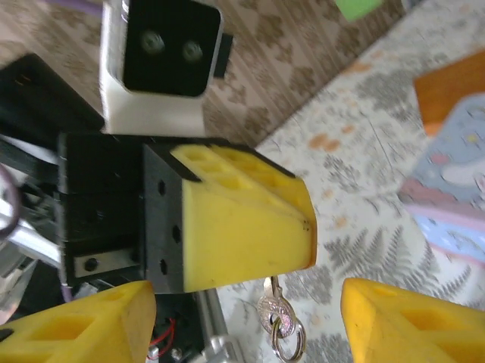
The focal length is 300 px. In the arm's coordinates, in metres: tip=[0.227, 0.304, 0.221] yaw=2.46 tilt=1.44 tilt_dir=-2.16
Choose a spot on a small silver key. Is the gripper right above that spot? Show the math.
Small silver key: at (269, 308)
Going straight down, the gripper lands at: (248, 293)
Gap right in the image ≈ 0.001 m
Gap up in the image ≈ -0.002 m
Image right, in the arm's axes = (cos(yaw), sin(yaw)) = (cos(2.46), sin(2.46)) = (-0.777, 0.630)
Image up, in the arm's axes = (-sin(yaw), cos(yaw)) = (-0.630, -0.777)
Move = gap right * image right + gap up * image up = 0.001 * (-0.777, 0.630) + (-0.002) * (-0.630, -0.777) = (0.000, 0.002) m
New position = tip + move = (0.227, 0.304) + (0.000, 0.002) = (0.227, 0.306) m
Distance to move = sqrt(0.000^2 + 0.002^2) = 0.002 m
Lined up (within 0.02 m)? 0.002 < 0.02, so yes
